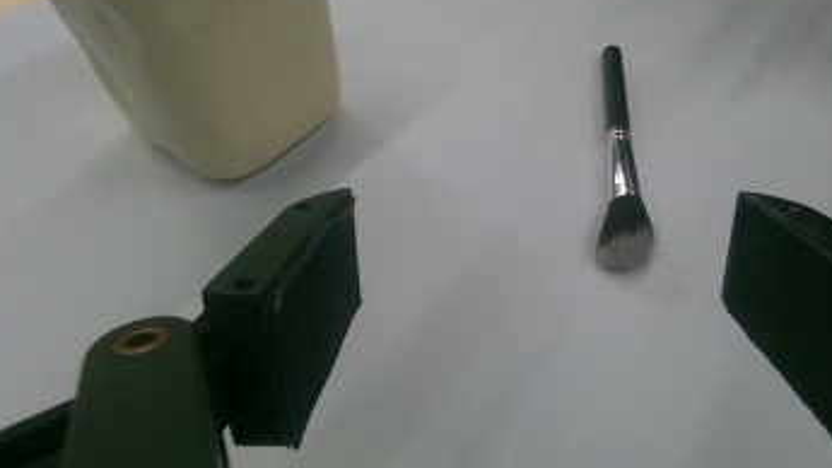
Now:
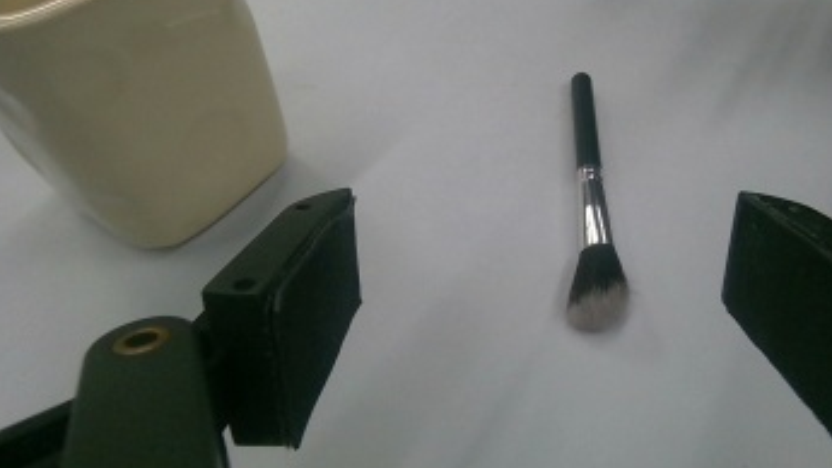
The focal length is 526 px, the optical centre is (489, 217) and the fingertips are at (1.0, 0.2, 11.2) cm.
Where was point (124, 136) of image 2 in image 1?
[210, 69]
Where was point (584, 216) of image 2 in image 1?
[613, 171]
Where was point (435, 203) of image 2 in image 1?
[475, 156]
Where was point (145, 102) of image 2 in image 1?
[230, 41]
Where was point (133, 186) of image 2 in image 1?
[212, 118]
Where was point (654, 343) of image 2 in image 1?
[676, 286]
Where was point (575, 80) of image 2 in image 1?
[606, 52]
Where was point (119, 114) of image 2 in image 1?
[209, 49]
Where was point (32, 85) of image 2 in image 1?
[142, 13]
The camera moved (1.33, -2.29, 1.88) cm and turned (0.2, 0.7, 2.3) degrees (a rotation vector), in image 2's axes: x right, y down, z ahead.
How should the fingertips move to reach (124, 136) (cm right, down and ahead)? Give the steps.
Same point in image 1: (210, 69)
Lens distortion: small
Without the rotation = (210, 69) rotated by (-0.2, -0.7, -2.3) degrees = (196, 82)
Disparity in x = 196 − 124 = 72 px
Pixels from centre = 196 − 489 = -293 px
Depth = (focal length × move right − pixels from centre × move ahead) ÷ disparity = (526 × 1.33 − (-293) × 1.88) ÷ 72 = (699.58 − (-550.84)) ÷ 72 = 1250.42 ÷ 72 = 17.4 cm
Right of the camera ≈ -12.3 cm
Down from the camera ≈ -2.7 cm
Offset = (right, down, depth) − fingertips = (-12.3, -2.7, 17.4) − (1.0, 0.2, 11.2) = (-13.3, -2.9, 6.2) cm
Between the fingers? no
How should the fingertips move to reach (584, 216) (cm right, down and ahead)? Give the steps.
Same point in image 1: (613, 171)
Lens distortion: small
Without the rotation = (613, 171) rotated by (-0.2, -0.7, -2.3) degrees = (604, 168)
Disparity in y = 168 − 216 = -48 px
Pixels from centre = 168 − 217 = -49 px
Depth = (focal length × move down − pixels from centre × move ahead) ÷ disparity = (526 × (-2.29) − (-49) × 1.88) ÷ (-48) = (-1204.54 − (-92.12)) ÷ (-48) = -1112.42 ÷ (-48) = 23.2 cm
Right of the camera = (x − centre x) × depth ÷ focal length = (584 − 489) × 23.2 ÷ 526 = 4.2 cm
Down from the camera = (y − centre y) × depth ÷ focal length = (216 − 217) × 23.2 ÷ 526 = 0.0 cm
Offset = (right, down, depth) − fingertips = (4.2, 0.0, 23.2) − (1.0, 0.2, 11.2) = (3.2, -0.2, 12.0) cm
Between the fingers? no
